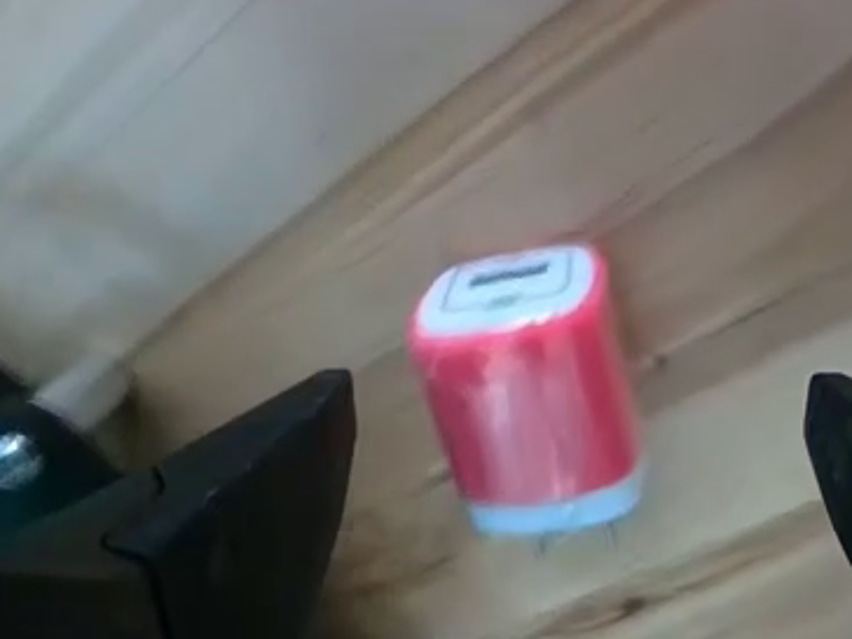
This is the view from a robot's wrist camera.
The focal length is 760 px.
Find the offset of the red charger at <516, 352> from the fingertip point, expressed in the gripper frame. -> 0.9 cm left, then 1.2 cm up, then 0.4 cm back
